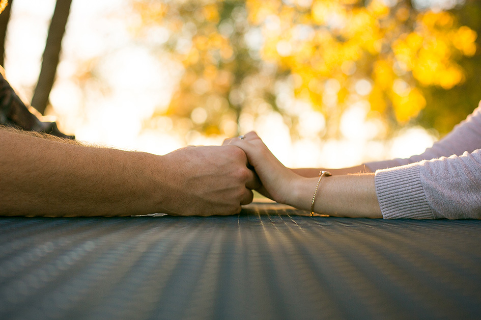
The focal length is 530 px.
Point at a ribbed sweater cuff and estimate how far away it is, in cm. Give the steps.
Position in the image: (402, 193)
Endpoints: (382, 169), (422, 218)
Span in pixels = sqrt((422 - 382)**2 + (218 - 169)**2) = 63 px
Actual span ~ 8.2 cm
Depth = focal length * actual span / span in pixels = 530 * 8.2 / 63 = 69.0 cm
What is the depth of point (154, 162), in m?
0.704
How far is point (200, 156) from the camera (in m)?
0.755
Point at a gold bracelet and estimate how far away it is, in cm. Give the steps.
Position in the image: (317, 187)
Endpoints: (310, 215), (324, 170)
Span in pixels = sqrt((324 - 310)**2 + (215 - 170)**2) = 47 px
Actual span ~ 6.8 cm
Depth = focal length * actual span / span in pixels = 530 * 6.8 / 47 = 76.7 cm
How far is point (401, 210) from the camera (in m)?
0.678
